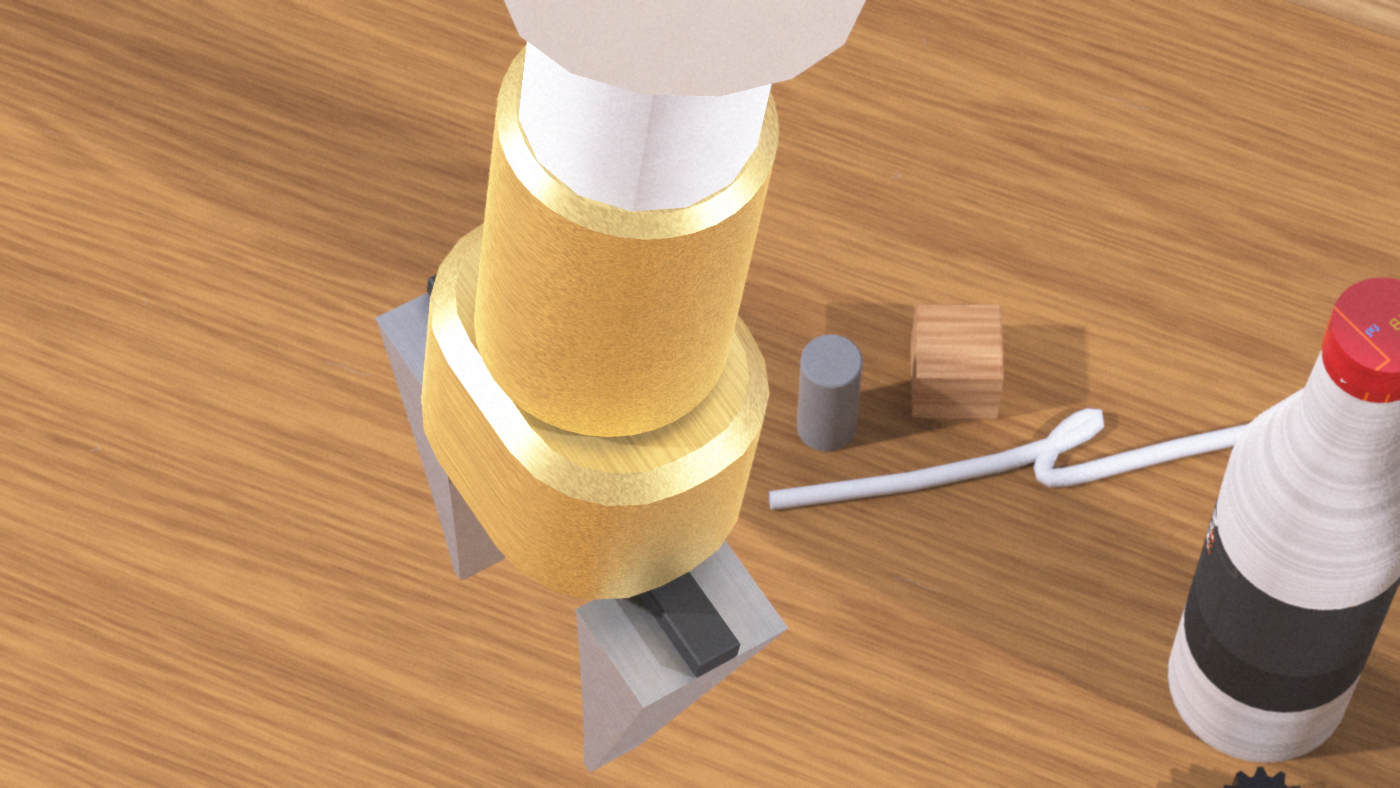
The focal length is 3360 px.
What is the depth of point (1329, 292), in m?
1.187
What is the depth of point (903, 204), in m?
1.204
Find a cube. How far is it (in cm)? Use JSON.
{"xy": [956, 361], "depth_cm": 113.9}
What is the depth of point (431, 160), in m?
1.213
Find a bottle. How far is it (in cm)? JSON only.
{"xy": [1300, 549], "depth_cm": 97.6}
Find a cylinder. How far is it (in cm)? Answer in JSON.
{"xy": [829, 392], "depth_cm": 111.8}
